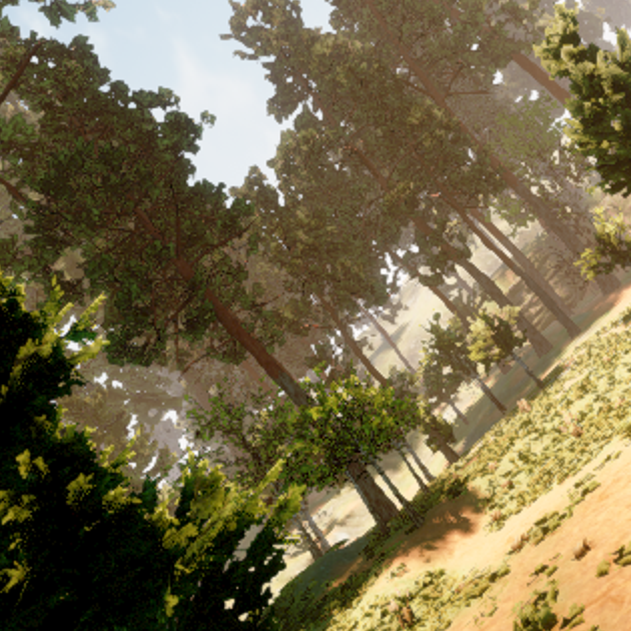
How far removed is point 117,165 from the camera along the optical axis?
88.1 ft

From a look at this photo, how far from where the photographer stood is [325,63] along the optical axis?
159 feet

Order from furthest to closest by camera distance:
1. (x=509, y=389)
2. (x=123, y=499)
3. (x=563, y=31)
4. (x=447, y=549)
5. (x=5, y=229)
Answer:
(x=5, y=229), (x=509, y=389), (x=563, y=31), (x=447, y=549), (x=123, y=499)

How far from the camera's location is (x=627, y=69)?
2196 cm

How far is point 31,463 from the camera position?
3866 mm

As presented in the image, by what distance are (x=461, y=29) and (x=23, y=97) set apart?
29942 millimetres

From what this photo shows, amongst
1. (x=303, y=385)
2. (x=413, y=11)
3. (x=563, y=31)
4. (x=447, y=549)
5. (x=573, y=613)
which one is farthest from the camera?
(x=413, y=11)

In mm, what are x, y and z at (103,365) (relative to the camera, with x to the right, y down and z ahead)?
(-20444, 4348, 67494)

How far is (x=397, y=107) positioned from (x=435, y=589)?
117 ft

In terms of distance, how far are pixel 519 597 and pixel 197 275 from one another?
18.8 m

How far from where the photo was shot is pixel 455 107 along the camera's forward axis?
63.4 m

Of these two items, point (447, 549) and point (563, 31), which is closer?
point (447, 549)

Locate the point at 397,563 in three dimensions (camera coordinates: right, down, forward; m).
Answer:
(2.32, 6.45, 17.71)

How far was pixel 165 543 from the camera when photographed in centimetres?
444

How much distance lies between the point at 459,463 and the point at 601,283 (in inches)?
803

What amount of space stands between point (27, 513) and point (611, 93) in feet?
78.9

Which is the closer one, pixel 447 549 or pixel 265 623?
pixel 265 623

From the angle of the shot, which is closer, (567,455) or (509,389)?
(567,455)

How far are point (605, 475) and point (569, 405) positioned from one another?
7.40 meters

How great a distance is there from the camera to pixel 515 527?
15700 millimetres

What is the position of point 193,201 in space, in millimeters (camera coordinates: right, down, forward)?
(-5849, -5892, 32311)

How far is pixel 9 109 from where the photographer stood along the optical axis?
7190 centimetres

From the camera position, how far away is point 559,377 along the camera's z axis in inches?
1260
